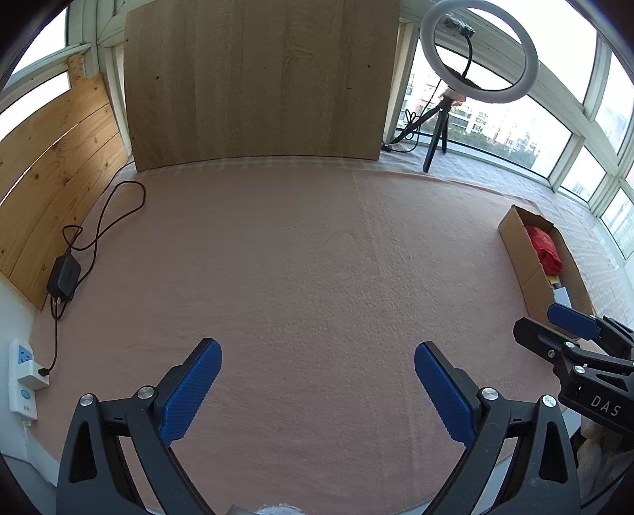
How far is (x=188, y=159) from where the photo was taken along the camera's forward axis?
42.6 centimetres

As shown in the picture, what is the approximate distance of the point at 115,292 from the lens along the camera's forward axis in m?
0.248

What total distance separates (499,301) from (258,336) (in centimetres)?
34.8

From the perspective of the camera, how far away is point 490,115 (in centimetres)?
52.5

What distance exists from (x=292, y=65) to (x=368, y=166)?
261mm

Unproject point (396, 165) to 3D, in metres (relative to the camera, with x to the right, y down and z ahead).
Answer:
(0.174, -0.233, 0.488)

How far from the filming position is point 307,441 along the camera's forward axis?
18.8 centimetres

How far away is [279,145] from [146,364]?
0.443 m

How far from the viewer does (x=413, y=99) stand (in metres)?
0.470

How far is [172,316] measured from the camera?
24.4cm

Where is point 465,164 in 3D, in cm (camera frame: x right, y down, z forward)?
(43.3, -31.0, 57.3)

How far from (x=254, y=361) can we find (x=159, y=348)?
0.114m

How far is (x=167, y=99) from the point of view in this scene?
0.323 metres

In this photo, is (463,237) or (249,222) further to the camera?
(463,237)

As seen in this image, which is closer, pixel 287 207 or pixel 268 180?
pixel 287 207

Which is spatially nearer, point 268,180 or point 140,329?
point 140,329

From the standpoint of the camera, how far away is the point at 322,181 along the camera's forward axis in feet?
1.364

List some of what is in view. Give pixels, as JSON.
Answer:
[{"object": "red bag", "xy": [545, 249]}]
